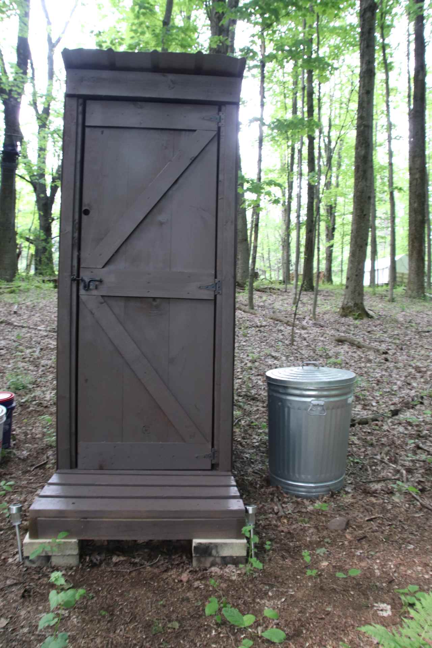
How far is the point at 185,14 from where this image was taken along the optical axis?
1176cm

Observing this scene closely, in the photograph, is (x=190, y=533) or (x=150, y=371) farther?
(x=150, y=371)

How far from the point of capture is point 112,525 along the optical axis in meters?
2.86

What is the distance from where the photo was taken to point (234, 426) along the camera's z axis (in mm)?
5281

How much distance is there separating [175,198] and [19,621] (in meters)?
2.86

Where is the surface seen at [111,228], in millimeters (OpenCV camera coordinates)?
(-798, -729, 3363)

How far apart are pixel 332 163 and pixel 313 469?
78.9 ft

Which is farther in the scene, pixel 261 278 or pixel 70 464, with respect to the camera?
pixel 261 278

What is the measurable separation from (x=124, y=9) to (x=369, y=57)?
18.2 feet

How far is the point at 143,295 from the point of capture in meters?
3.38

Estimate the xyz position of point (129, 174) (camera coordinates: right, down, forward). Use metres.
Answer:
(-0.67, -1.15, 3.37)

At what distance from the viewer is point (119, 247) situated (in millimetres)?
3369

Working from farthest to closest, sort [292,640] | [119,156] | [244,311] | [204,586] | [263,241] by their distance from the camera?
[263,241]
[244,311]
[119,156]
[204,586]
[292,640]

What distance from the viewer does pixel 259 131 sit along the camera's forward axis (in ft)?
28.4

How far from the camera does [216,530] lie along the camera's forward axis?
2.88 meters

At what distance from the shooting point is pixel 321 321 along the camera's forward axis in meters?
9.81

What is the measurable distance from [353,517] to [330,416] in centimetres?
80

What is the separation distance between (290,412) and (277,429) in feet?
0.76

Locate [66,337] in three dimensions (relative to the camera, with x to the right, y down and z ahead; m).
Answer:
(-1.13, 0.10, 3.34)

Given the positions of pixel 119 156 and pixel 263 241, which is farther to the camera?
pixel 263 241

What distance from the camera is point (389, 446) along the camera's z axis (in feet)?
15.6

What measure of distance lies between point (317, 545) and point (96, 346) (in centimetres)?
218

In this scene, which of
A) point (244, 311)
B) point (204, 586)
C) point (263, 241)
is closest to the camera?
point (204, 586)
